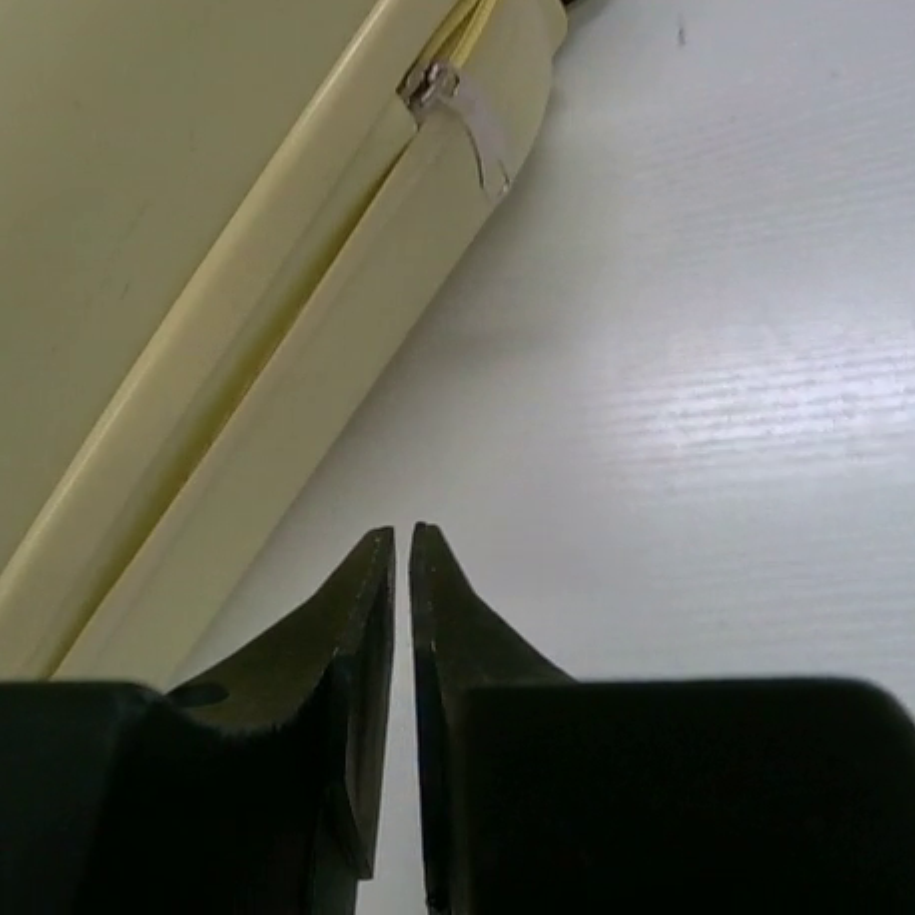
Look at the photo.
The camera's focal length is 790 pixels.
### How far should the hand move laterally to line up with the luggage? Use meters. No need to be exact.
left by 0.05

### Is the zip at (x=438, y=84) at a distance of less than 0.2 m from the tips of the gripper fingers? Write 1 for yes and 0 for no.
1

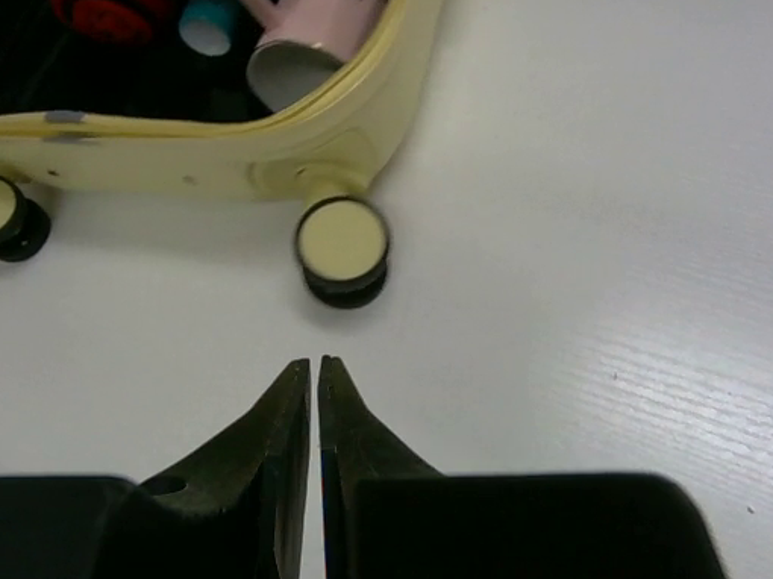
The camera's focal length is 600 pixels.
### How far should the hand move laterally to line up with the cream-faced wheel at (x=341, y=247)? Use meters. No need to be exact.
right by 0.01

